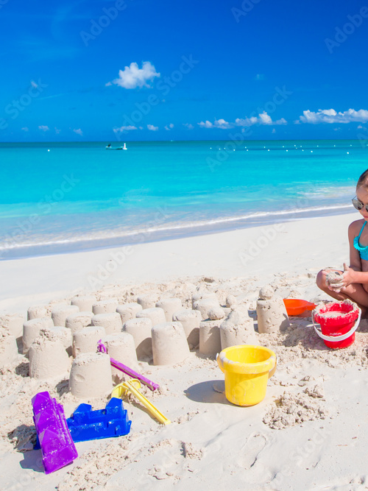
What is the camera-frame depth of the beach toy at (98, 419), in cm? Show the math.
Edge pixels: (67, 425), (127, 414)
True size across the view ≈ 34.3 cm
Size in the image = √((127 - 67)² + (425 - 414)²) = 61 px
Focal length ≈ 470 px
Depth = focal length · true size / size in the image = 470 · 34.3 / 61 = 264.3 cm
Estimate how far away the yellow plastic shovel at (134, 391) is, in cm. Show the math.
Edge pixels: (111, 391), (171, 422)
True size across the view ≈ 41.9 cm
Size in the image = √((171 - 111)² + (422 - 391)²) = 68 px
Depth = focal length · true size / size in the image = 470 · 41.9 / 68 = 289.6 cm
